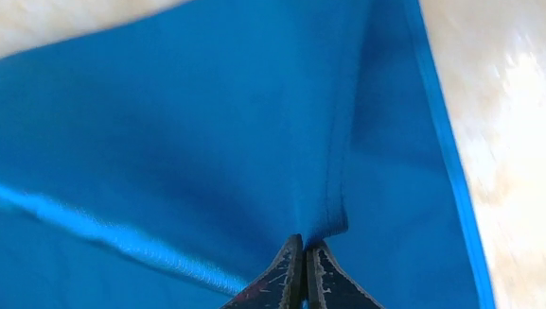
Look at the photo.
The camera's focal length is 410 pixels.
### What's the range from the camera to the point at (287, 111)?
Somewhere near 9.2 inches.

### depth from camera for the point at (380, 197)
9.5 inches from the camera.

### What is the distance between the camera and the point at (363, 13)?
8.3 inches from the camera.

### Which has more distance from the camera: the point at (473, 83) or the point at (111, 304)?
The point at (111, 304) is the farther one.

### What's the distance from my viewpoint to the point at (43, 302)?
Its depth is about 15.0 inches.

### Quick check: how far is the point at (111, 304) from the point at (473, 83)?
12.7 inches or so.

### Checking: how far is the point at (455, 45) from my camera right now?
Looks like 8.3 inches.

